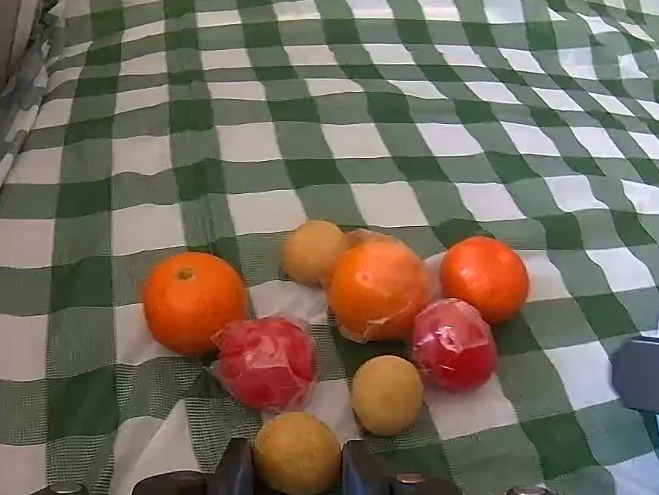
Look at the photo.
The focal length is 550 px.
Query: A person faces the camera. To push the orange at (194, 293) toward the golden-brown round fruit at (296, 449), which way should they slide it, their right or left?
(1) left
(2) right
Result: 1
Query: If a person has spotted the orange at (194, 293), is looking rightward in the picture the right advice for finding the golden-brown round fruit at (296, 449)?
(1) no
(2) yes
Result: 2
